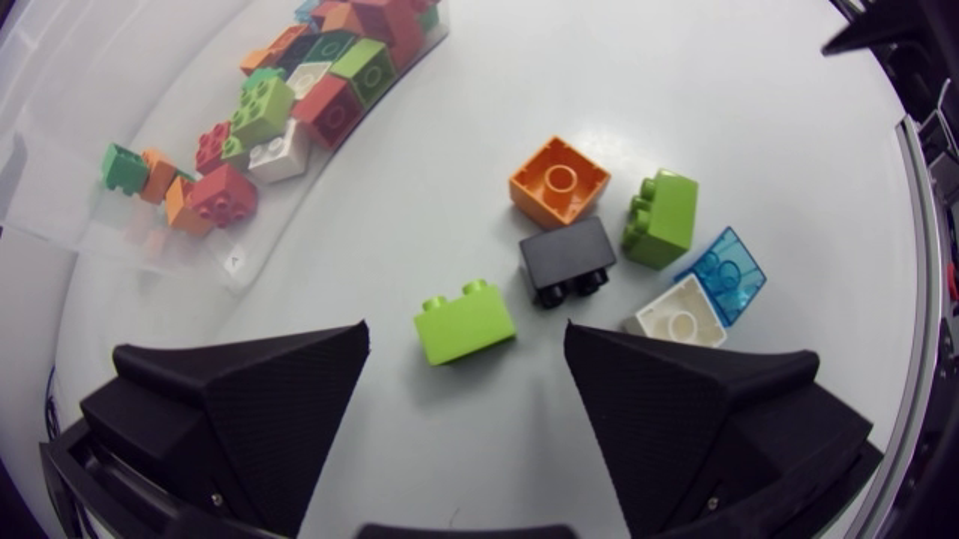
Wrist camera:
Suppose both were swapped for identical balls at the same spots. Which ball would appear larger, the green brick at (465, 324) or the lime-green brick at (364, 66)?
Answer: the green brick
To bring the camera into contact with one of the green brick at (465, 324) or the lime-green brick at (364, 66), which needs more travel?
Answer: the lime-green brick
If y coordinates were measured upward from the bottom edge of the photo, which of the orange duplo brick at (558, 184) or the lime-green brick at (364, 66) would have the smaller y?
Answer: the orange duplo brick
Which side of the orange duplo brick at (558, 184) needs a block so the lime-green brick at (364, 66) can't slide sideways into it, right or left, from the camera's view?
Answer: left
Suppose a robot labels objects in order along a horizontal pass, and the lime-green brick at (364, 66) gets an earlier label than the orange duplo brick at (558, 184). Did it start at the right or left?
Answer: left
